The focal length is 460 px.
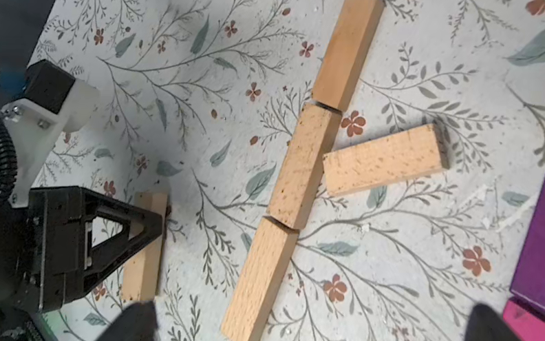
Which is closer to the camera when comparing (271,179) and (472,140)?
(472,140)

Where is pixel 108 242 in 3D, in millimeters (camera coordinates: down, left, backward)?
(43, 114, -354)

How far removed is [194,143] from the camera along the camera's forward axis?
0.40 m

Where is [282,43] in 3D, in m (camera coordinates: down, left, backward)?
(-0.093, -0.008, -0.352)

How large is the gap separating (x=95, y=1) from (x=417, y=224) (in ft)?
1.42

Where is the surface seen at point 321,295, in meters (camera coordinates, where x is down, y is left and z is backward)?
(0.070, -0.032, -0.311)

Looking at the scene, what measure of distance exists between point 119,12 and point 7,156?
24.9 cm

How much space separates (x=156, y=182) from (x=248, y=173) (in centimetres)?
10.0

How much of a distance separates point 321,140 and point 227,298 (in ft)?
0.42

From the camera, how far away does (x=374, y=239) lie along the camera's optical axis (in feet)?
0.96

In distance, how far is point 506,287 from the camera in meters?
0.25

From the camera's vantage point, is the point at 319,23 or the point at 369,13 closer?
the point at 369,13

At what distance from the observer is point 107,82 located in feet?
1.59

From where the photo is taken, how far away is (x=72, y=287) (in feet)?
1.03

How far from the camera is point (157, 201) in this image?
403mm

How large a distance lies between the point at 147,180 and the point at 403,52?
0.25m

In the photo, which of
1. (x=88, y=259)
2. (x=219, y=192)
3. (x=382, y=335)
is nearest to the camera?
(x=382, y=335)

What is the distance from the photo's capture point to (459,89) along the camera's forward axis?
266 mm

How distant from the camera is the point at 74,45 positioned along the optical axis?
533 millimetres

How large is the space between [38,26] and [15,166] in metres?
0.43

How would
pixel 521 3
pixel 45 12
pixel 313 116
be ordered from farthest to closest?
pixel 45 12 → pixel 313 116 → pixel 521 3

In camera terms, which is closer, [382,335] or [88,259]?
[382,335]

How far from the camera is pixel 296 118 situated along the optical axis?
337 mm
